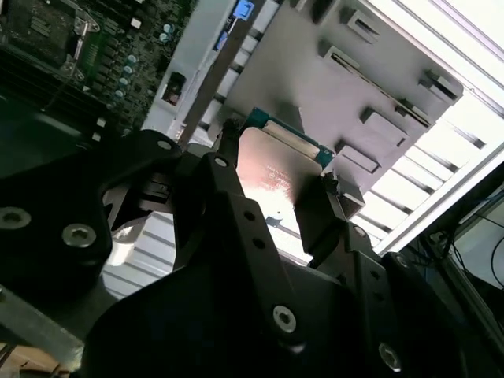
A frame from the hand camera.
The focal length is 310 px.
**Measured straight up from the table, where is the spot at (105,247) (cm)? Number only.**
30.6

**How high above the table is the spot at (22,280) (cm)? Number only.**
31.7

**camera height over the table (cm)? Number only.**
35.3

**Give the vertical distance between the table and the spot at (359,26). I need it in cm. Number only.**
1.9

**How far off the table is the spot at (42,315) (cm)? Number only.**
31.9

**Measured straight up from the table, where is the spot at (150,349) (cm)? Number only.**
32.3

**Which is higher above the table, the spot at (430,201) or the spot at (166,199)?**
spot at (166,199)

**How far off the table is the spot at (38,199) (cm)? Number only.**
29.9

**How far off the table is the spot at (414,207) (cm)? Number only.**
0.0

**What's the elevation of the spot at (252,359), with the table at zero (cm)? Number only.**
32.2

